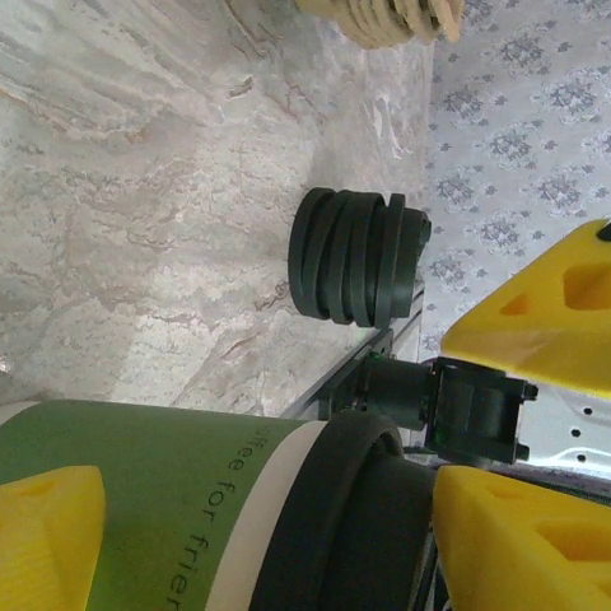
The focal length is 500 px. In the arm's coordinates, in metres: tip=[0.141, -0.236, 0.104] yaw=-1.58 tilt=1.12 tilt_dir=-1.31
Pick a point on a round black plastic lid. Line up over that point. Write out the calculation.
Round black plastic lid: at (344, 522)
Spot straight below the gripper: (267, 494)
Gap right in the image: about 0.000 m
Gap up in the image: about -0.001 m
Image right, in the arm's axes = (cos(yaw), sin(yaw)) = (cos(-1.58), sin(-1.58)) = (-0.009, -1.000)
Image up, in the arm's axes = (-sin(yaw), cos(yaw)) = (1.000, -0.009)
Move = gap right * image right + gap up * image up = 0.000 * (-0.009, -1.000) + (-0.001) * (1.000, -0.009) = (-0.001, 0.000) m
New position = tip + move = (0.141, -0.236) + (-0.001, 0.000) = (0.140, -0.236) m
Distance to move = sqrt((-0.001)^2 + 0.000^2) = 0.001 m
Lined up before moving (within 0.02 m)? 0.001 < 0.02, so yes
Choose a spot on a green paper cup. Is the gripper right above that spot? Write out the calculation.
Green paper cup: at (154, 498)
Spot straight below the gripper: (267, 494)
Gap right in the image: about -0.009 m
Gap up in the image: about -0.001 m
Image right, in the arm's axes = (cos(yaw), sin(yaw)) = (cos(-1.58), sin(-1.58)) = (-0.009, -1.000)
Image up, in the arm's axes = (-sin(yaw), cos(yaw)) = (1.000, -0.009)
Move = gap right * image right + gap up * image up = -0.009 * (-0.009, -1.000) + (-0.001) * (1.000, -0.009) = (-0.001, 0.009) m
New position = tip + move = (0.141, -0.236) + (-0.001, 0.009) = (0.140, -0.227) m
Distance to move = sqrt((-0.001)^2 + 0.009^2) = 0.009 m
Lined up (within 0.02 m)? 0.009 < 0.02, so yes
